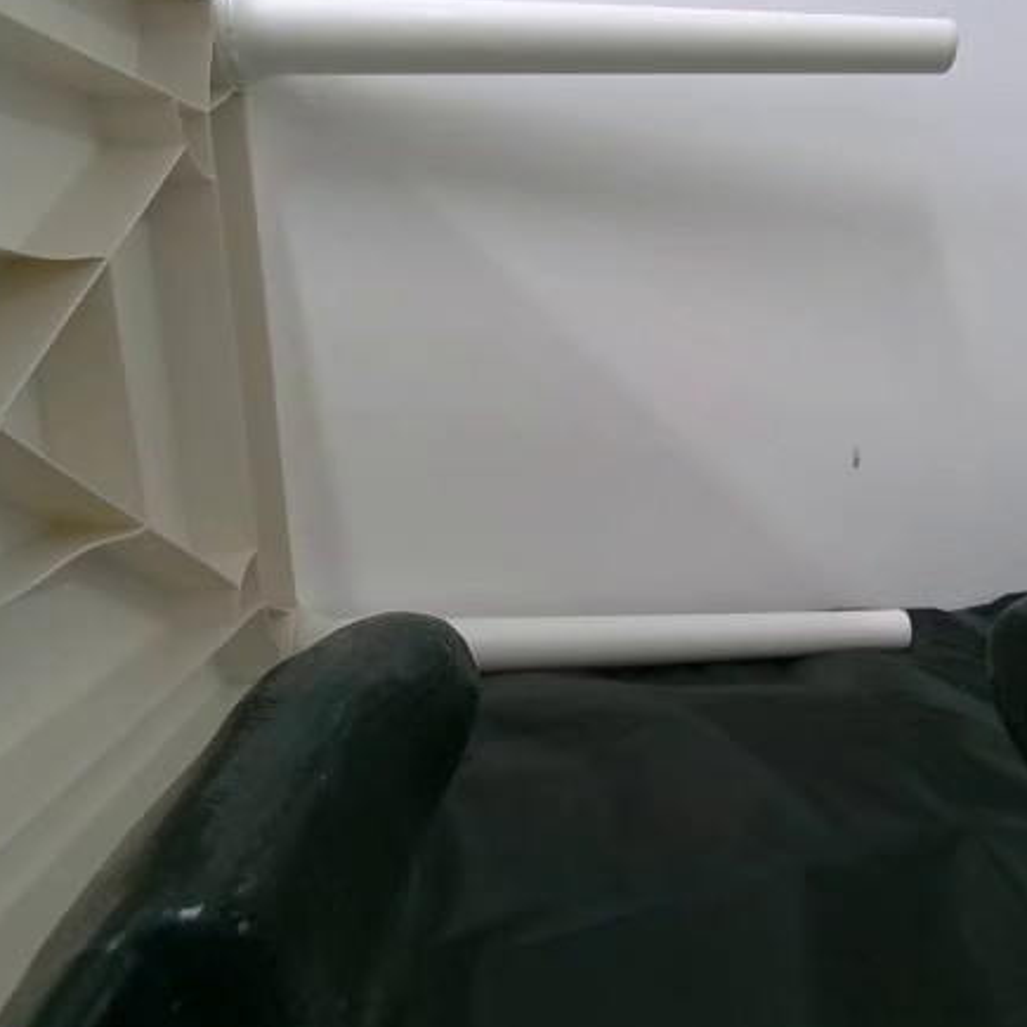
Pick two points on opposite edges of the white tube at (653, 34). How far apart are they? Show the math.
True size ≈ 32.2 cm
Edge pixels: (218, 34), (954, 34)
Size in the image = 954 - 218 = 736 px
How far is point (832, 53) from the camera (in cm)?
43.0
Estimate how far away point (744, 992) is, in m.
0.272
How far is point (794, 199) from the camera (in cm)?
54.4
